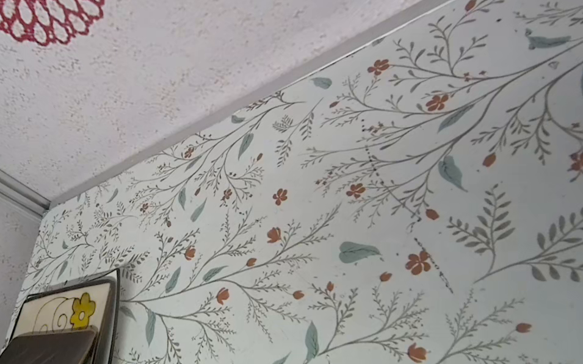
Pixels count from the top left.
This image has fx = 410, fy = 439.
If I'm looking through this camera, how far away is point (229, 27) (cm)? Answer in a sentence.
The estimated depth of point (229, 27) from the camera is 50.1 cm.
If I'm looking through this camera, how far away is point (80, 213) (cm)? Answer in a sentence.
The estimated depth of point (80, 213) from the camera is 61.4 cm.
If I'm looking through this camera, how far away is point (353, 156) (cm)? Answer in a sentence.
The estimated depth of point (353, 156) from the camera is 40.6 cm.
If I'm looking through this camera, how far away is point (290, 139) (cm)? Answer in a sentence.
The estimated depth of point (290, 139) from the camera is 45.6 cm.
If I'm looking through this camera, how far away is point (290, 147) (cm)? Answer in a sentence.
The estimated depth of point (290, 147) from the camera is 45.0 cm.
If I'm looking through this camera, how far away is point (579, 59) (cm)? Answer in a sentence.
The estimated depth of point (579, 59) from the camera is 35.7 cm.
